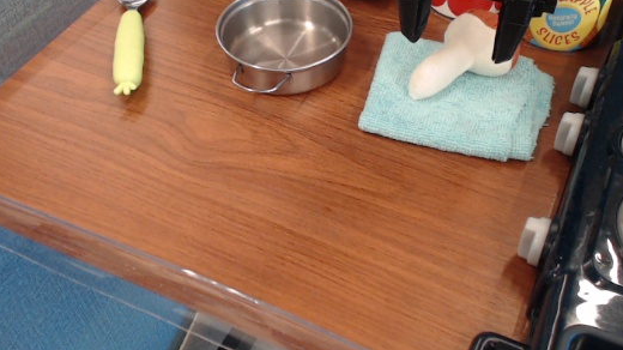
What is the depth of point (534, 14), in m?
0.41
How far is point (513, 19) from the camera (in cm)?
41.5
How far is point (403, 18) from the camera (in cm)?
44.9
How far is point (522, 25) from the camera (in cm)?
41.5
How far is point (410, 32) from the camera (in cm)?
45.5
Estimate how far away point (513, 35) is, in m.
0.42
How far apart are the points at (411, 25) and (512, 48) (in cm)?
6.2
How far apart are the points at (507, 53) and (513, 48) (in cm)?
0.6
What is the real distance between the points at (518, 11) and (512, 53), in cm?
3.1
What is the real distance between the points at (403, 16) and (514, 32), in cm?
6.8
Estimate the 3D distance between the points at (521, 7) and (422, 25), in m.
0.07
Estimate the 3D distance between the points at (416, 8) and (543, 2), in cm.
7.3
